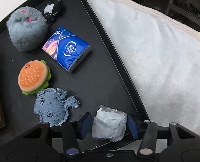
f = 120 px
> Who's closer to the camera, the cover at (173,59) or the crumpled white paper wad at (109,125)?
crumpled white paper wad
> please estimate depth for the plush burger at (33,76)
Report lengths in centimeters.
17.2
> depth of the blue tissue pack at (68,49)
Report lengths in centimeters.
18.4
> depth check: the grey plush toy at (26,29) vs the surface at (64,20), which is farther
surface at (64,20)
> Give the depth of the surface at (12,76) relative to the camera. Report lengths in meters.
0.215
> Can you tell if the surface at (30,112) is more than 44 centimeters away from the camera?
No.
